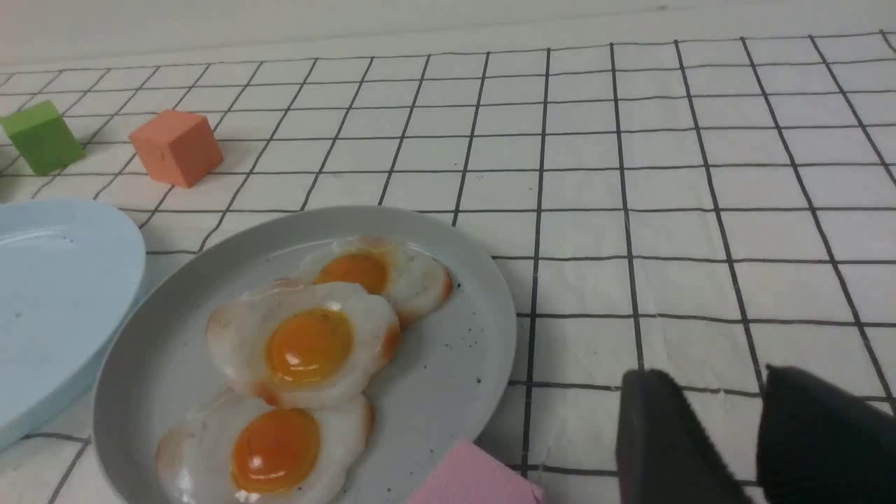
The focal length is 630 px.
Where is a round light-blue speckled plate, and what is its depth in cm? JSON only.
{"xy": [73, 250], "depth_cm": 37.6}
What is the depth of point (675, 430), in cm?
8.7
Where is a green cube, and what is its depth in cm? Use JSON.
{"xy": [42, 137], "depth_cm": 43.8}
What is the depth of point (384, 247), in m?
0.34
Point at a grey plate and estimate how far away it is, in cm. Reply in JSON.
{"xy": [434, 393], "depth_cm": 27.4}
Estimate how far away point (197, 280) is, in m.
0.33
